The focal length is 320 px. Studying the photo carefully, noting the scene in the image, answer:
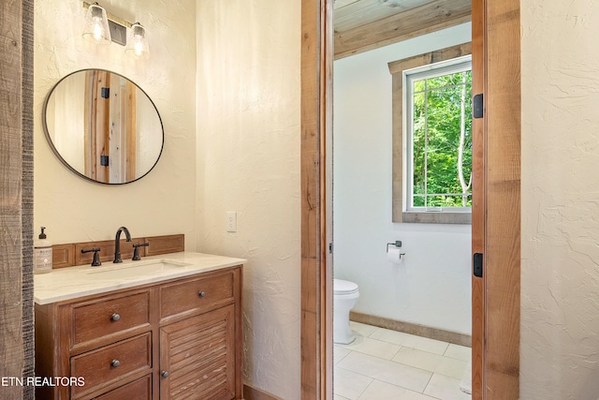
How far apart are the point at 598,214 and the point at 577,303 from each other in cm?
30

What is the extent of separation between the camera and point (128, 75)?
182cm

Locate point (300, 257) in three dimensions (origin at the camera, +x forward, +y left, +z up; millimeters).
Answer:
(1672, -7, -297)

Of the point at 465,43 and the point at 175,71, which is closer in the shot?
the point at 175,71

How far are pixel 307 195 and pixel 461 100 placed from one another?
1.88m

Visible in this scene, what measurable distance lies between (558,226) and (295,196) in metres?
1.09

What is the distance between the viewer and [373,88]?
302cm

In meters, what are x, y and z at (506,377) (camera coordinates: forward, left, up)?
(1.14, -0.73, -0.63)

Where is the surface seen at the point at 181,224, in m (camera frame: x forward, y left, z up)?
(2.10, 0.77, -0.16)

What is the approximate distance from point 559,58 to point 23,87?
4.92ft

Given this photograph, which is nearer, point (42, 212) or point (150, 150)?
point (42, 212)

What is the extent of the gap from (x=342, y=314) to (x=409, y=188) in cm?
125

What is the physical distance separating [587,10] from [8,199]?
5.40 ft

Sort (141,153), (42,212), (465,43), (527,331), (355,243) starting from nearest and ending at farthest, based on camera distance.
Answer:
(527,331) < (42,212) < (141,153) < (465,43) < (355,243)

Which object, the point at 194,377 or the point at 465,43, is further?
the point at 465,43

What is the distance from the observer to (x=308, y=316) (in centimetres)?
163

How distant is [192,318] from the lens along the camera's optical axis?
151cm

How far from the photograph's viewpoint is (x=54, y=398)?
1.07 m

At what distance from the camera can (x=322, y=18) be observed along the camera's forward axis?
162 centimetres

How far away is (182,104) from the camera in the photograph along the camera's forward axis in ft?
6.92

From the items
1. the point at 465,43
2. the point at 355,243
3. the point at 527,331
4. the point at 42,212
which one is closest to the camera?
the point at 527,331

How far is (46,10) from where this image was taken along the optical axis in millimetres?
1503

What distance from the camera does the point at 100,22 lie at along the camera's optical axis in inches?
63.3
